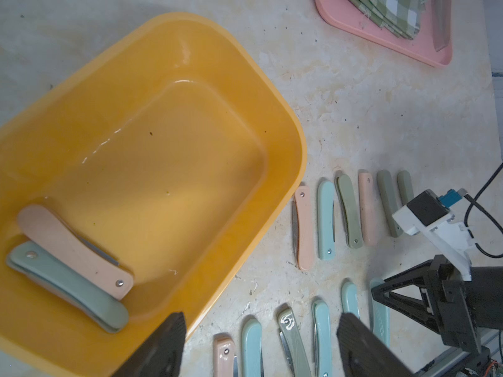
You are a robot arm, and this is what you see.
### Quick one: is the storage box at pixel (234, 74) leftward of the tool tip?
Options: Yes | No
Yes

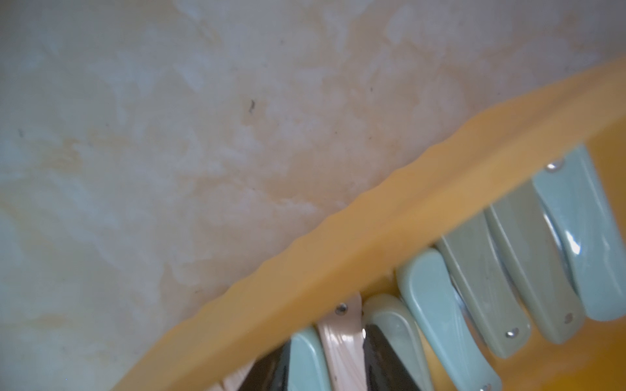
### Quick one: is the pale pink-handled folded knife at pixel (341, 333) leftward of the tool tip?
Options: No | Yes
No

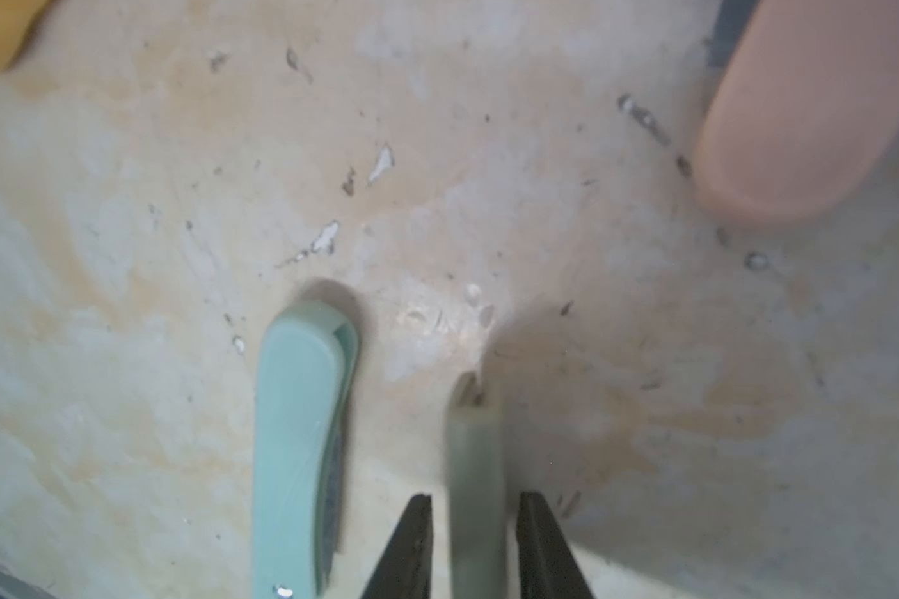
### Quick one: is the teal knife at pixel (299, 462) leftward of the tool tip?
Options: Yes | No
Yes

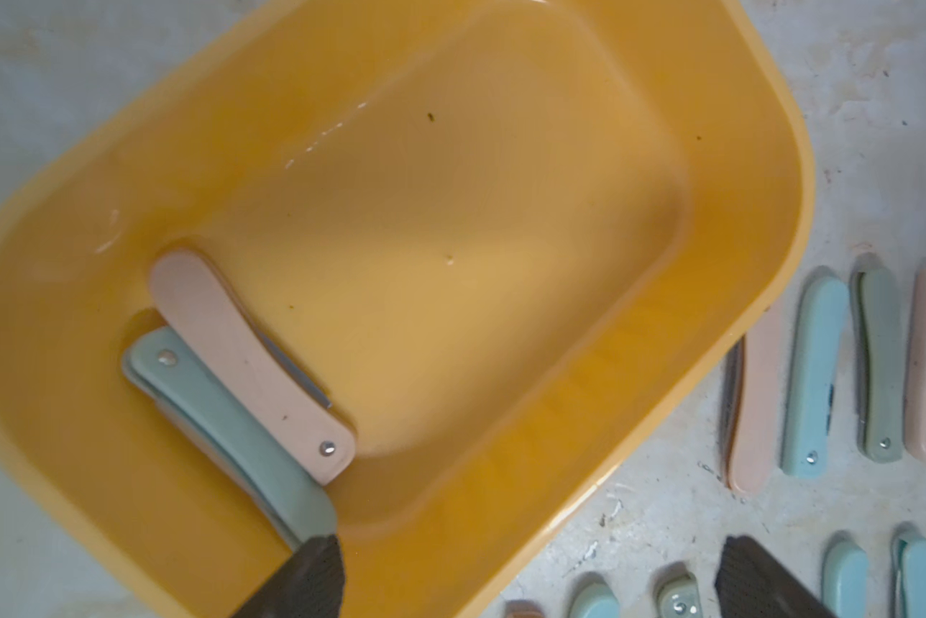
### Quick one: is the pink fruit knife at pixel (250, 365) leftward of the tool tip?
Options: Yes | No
Yes

